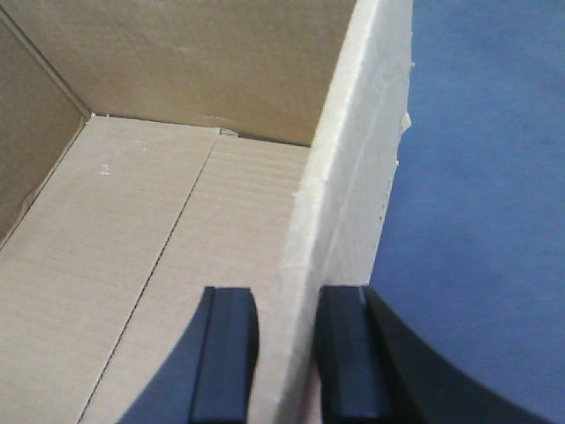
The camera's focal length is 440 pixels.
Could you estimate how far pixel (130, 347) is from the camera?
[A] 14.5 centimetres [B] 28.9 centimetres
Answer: [B]
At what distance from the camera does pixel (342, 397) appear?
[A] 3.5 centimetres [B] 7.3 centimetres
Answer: [B]
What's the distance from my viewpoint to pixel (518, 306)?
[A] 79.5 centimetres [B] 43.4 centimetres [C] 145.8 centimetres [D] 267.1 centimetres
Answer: [B]
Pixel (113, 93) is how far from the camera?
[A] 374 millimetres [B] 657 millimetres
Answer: [A]
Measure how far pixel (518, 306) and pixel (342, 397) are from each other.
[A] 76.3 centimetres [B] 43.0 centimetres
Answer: [B]
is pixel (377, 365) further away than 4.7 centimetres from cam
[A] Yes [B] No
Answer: [A]
